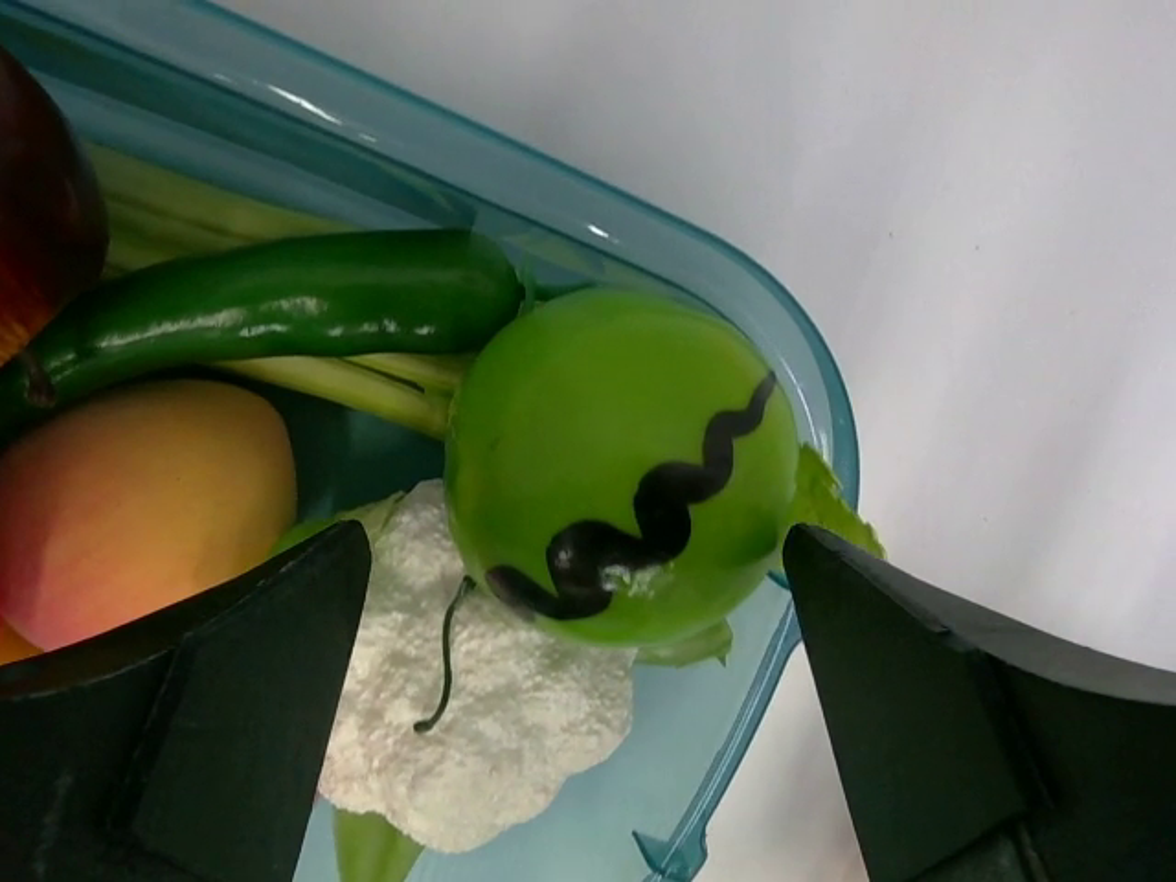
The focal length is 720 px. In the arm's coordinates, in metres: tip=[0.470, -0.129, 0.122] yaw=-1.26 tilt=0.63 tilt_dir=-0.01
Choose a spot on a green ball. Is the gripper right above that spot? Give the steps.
Green ball: at (618, 509)
Spot straight below the gripper: (581, 540)
Gap right in the image ≈ 0.004 m
Gap up in the image ≈ 0.012 m
Image right, in the arm's axes = (cos(yaw), sin(yaw)) = (cos(-1.26), sin(-1.26)) = (0.306, -0.952)
Image up, in the arm's axes = (-sin(yaw), cos(yaw)) = (0.952, 0.306)
Move = gap right × image right + gap up × image up = 0.004 × (0.306, -0.952) + 0.012 × (0.952, 0.306) = (0.013, 0.000) m
Target = tip + move = (0.470, -0.129) + (0.013, 0.000) = (0.483, -0.129) m
Length of the move = √(0.013² + 0.000²) = 0.013 m
Lined up (within 0.02 m)? 0.013 < 0.02, so yes
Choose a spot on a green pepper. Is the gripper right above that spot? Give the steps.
Green pepper: at (427, 293)
Spot straight below the gripper: (581, 540)
Gap right in the image ≈ -0.028 m
Gap up in the image ≈ 0.048 m
Image right, in the arm's axes = (cos(yaw), sin(yaw)) = (cos(-1.26), sin(-1.26)) = (0.306, -0.952)
Image up, in the arm's axes = (-sin(yaw), cos(yaw)) = (0.952, 0.306)
Move = gap right × image right + gap up × image up = -0.028 × (0.306, -0.952) + 0.048 × (0.952, 0.306) = (0.037, 0.041) m
Target = tip + move = (0.470, -0.129) + (0.037, 0.041) = (0.507, -0.088) m
Length of the move = √(0.037² + 0.041²) = 0.055 m
Lined up (within 0.02 m)? 0.055 ≥ 0.02, so no
